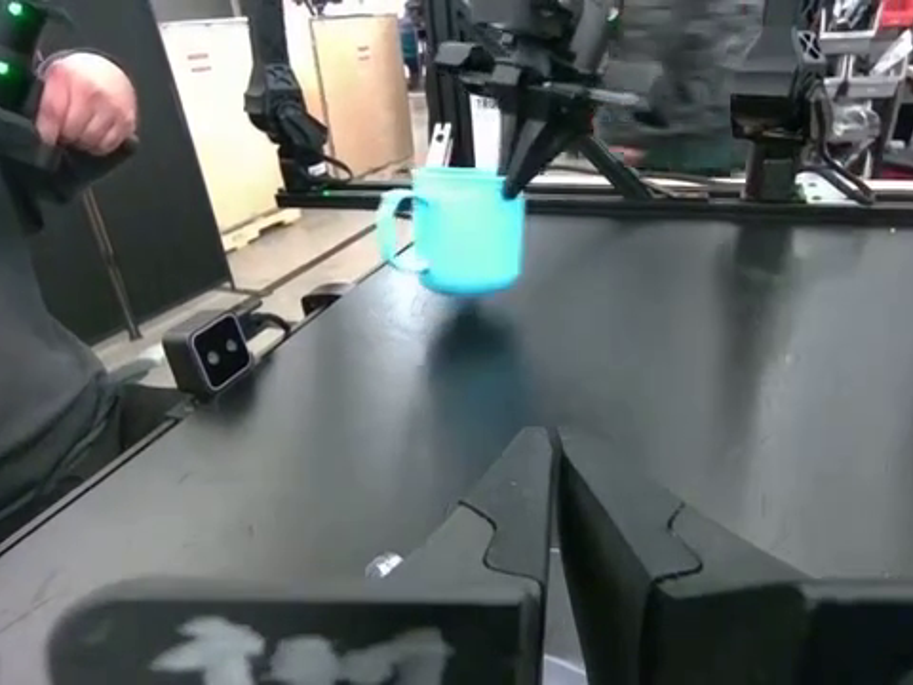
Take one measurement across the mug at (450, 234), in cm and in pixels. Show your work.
Actual size ~ 9.1 cm
Edge pixels: (450, 168), (450, 293)
Size in pixels = 293 - 168 = 125 px
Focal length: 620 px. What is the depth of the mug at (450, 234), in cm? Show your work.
Distance from the camera = focal length * actual size / size in pixels = 620 * 9.1 / 125 = 45.1 cm
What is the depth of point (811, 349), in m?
0.421
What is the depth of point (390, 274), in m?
0.599
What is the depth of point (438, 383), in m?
0.416
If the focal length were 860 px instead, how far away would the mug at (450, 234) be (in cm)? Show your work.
Distance from the camera = focal length * actual size / size in pixels = 860 * 9.1 / 125 = 62.6 cm
